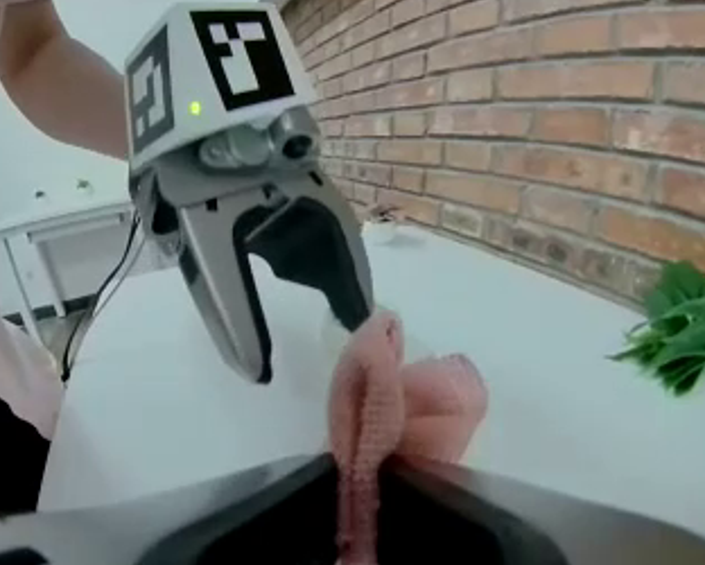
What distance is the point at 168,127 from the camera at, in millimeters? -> 129 mm
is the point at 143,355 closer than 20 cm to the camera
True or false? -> false
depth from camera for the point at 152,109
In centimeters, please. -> 13.5 cm
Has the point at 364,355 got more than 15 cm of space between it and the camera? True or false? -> false
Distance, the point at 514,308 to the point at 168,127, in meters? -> 0.380 m
